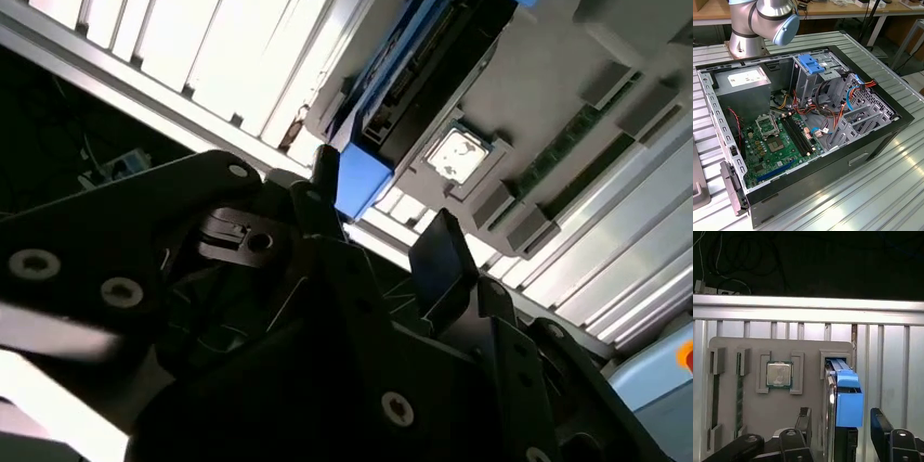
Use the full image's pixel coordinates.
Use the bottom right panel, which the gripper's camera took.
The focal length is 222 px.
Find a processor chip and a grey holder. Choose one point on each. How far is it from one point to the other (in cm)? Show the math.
Processor chip: at (778, 374), depth ≈ 30.6 cm
Grey holder: at (808, 350), depth ≈ 31.9 cm
Gap in the image plane ≈ 5.1 cm
Depth gap = 31.9 - 30.6 = 1.3 cm
Total distance = sqrt(gap in the image plane^2 + depth gap^2) = sqrt(5.1^2 + 1.3^2) = 5.3 cm
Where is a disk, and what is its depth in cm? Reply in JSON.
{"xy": [844, 402], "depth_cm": 17.0}
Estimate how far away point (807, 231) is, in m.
1.156
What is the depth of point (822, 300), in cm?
32.9
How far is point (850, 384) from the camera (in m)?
0.166
